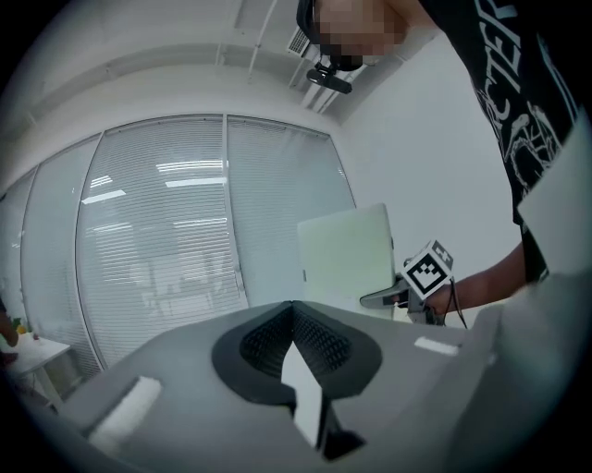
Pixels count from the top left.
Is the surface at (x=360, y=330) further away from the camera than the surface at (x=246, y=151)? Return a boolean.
False
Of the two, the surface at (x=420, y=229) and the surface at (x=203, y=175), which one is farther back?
surface at (x=420, y=229)
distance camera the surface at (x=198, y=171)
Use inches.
25
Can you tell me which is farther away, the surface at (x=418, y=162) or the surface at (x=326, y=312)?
surface at (x=418, y=162)
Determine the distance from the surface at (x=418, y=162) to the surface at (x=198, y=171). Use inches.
57
